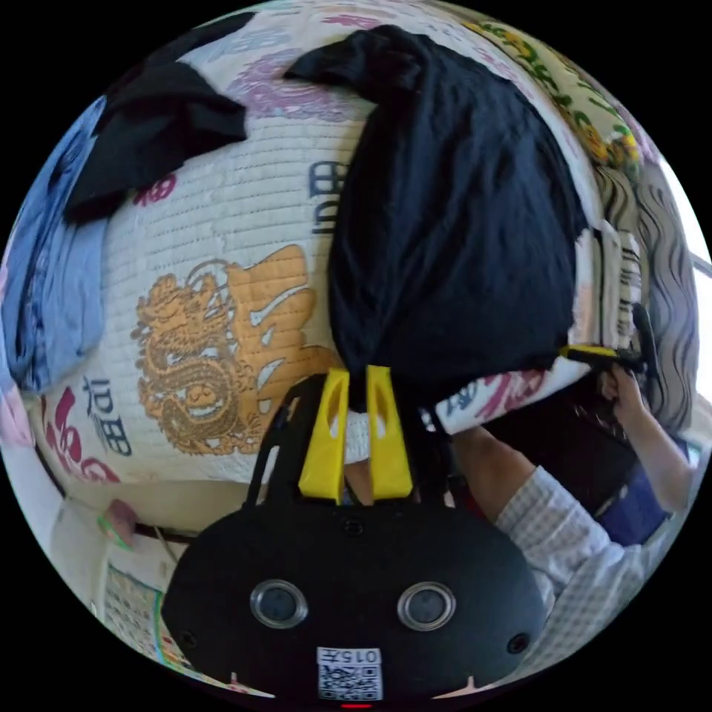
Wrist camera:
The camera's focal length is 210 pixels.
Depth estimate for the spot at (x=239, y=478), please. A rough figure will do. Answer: 18 centimeters
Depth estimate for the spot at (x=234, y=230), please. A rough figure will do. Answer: 12 centimeters
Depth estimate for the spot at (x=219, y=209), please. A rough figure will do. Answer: 11 centimeters
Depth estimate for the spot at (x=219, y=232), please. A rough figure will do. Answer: 11 centimeters
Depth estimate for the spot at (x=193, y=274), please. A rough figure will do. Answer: 12 centimeters
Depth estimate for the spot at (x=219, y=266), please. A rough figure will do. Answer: 12 centimeters
